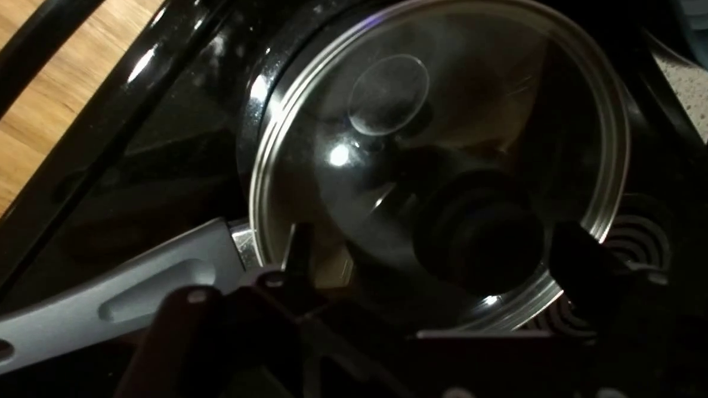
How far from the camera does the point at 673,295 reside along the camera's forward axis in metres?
0.112

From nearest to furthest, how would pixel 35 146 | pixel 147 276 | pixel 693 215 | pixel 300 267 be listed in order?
pixel 300 267, pixel 147 276, pixel 693 215, pixel 35 146

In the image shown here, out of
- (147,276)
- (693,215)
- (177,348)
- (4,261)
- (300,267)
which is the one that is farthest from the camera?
(693,215)

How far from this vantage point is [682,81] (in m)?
0.396

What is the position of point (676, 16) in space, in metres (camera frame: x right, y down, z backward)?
(0.171, -0.097, -0.231)

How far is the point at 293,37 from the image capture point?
259 millimetres

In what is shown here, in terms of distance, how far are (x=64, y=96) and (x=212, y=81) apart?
96.5cm

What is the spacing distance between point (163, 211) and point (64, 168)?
60mm

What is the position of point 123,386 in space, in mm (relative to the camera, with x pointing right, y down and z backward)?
(-42, 34, -80)

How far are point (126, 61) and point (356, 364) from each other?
9.18 inches

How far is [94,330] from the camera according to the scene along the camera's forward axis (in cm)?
19.7

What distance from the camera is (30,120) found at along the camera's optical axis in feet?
3.322

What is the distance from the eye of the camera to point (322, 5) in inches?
10.01

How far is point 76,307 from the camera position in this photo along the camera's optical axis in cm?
19.0

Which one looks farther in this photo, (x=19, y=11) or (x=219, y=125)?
(x=19, y=11)

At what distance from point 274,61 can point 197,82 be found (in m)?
0.047

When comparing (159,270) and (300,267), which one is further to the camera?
(159,270)

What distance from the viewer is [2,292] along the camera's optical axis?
27.8 centimetres

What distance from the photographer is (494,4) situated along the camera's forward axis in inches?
7.19

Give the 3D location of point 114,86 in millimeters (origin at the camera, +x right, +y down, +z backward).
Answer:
(-135, -64, -247)

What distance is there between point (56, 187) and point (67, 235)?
32mm

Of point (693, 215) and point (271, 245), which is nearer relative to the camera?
point (271, 245)

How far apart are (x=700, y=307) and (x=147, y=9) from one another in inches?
44.19
